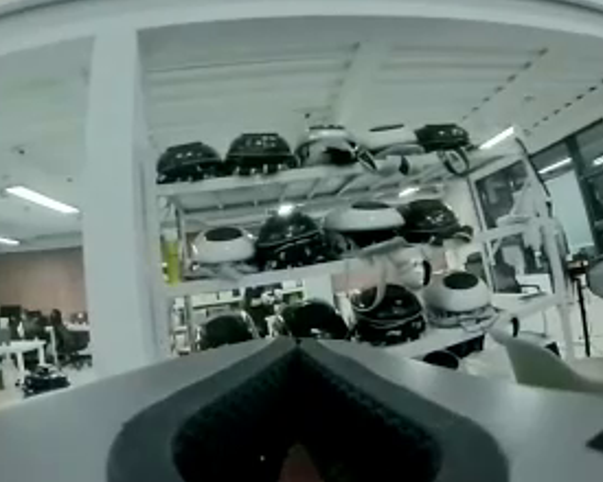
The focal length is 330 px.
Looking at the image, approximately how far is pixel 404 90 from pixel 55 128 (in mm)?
3221

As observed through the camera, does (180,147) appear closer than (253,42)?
Yes

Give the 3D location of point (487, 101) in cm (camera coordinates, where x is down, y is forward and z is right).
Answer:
(-154.5, 333.2, 219.2)

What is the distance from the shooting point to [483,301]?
1500mm

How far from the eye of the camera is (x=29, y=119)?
210.9 centimetres

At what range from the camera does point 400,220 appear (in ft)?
4.631

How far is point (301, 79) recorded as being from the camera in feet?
7.939

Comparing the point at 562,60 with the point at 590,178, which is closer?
the point at 562,60

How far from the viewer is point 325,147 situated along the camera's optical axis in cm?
139.8

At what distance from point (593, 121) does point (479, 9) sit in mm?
3813

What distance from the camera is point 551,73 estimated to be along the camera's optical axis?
9.158 ft

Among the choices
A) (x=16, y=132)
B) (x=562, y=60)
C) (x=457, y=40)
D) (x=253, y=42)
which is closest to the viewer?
(x=253, y=42)

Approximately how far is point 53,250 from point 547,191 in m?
7.275

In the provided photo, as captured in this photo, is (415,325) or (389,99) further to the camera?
(389,99)

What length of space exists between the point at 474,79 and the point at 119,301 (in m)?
3.449

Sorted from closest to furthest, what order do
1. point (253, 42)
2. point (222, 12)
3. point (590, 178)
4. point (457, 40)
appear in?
1. point (222, 12)
2. point (253, 42)
3. point (457, 40)
4. point (590, 178)

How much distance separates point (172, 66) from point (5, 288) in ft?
20.547

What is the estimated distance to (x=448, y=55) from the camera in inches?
93.09

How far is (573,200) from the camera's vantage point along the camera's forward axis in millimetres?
4578

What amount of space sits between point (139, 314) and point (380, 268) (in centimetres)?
96.3

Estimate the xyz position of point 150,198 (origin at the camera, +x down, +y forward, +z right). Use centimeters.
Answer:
(-16.6, 130.5, -63.5)

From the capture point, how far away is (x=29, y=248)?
5376 mm

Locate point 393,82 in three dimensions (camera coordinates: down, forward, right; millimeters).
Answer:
(-1398, 2672, 839)
